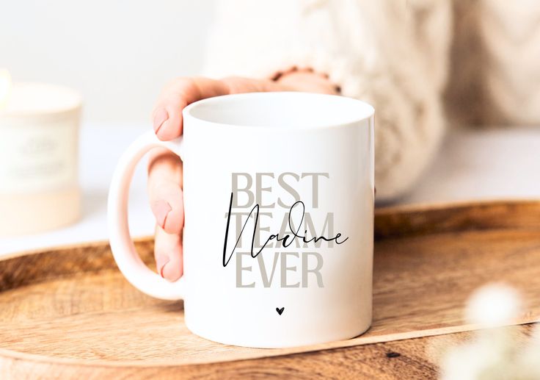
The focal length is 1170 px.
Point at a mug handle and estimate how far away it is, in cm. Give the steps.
Position in the image: (122, 225)
Edges: (133, 141), (144, 292)
Size in the image = √((144 - 133)² + (292 - 141)²) = 151 px
Actual size ≈ 6.9 cm
Distance from the camera = focal length · actual size / size in the image = 1170 · 6.9 / 151 = 53.5 cm
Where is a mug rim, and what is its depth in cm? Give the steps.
Position in the image: (220, 98)
Edges: (183, 109), (374, 112)
Size in the image = √((374 - 183)² + (112 - 109)²) = 191 px
Actual size ≈ 8.2 cm
Distance from the camera = focal length · actual size / size in the image = 1170 · 8.2 / 191 = 50.2 cm
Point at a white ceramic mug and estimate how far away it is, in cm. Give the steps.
Position in the image: (267, 218)
Edges: (252, 346), (280, 92)
Size in the image = √((280 - 252)² + (346 - 92)²) = 256 px
Actual size ≈ 10.5 cm
Distance from the camera = focal length · actual size / size in the image = 1170 · 10.5 / 256 = 48.0 cm
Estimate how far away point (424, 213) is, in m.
0.645
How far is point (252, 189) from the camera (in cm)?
46.5
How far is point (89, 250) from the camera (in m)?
0.592
